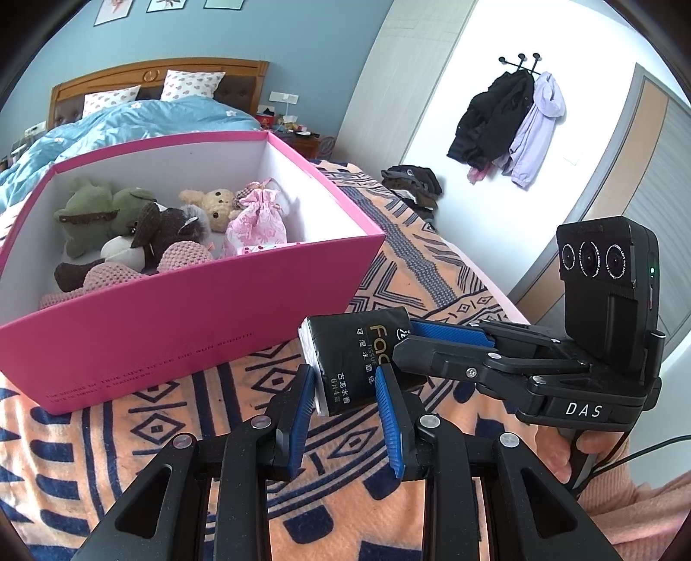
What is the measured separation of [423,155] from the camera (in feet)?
5.100

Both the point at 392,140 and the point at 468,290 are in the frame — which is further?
the point at 392,140

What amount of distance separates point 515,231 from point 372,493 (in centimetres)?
148.0

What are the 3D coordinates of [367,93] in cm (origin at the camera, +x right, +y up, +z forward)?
(17.1, 179.1, 172.7)

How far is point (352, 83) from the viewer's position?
69.51 inches

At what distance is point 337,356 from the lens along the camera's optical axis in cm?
12.2

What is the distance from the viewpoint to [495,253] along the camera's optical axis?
133.7 centimetres

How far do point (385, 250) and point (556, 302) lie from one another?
4.197 feet

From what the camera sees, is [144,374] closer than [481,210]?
Yes

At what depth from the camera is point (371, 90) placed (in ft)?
5.526

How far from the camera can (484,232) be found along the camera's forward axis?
1367mm

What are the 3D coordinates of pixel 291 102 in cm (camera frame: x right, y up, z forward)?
(-46.6, 168.9, 170.9)

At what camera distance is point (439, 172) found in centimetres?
150.3

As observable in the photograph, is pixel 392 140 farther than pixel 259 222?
Yes

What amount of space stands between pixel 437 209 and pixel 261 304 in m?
1.685

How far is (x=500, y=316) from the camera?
0.365 meters

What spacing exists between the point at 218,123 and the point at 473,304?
58.91 inches
